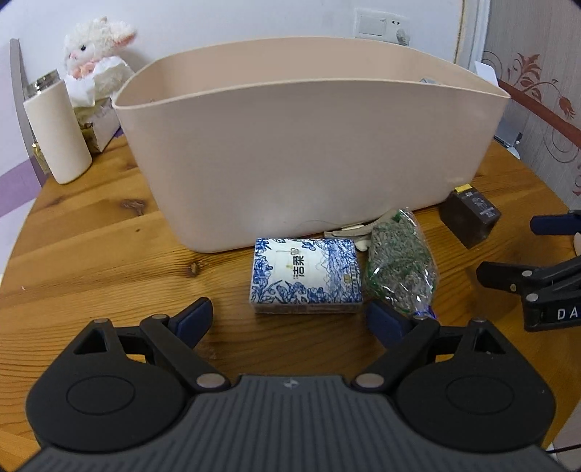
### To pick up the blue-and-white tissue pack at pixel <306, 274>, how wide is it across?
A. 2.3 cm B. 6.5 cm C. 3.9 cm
B

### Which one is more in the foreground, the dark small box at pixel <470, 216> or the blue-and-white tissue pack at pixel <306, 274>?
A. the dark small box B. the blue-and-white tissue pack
B

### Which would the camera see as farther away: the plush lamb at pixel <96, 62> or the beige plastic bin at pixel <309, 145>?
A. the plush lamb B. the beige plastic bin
A

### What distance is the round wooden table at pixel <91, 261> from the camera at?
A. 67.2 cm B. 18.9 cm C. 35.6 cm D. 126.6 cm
B

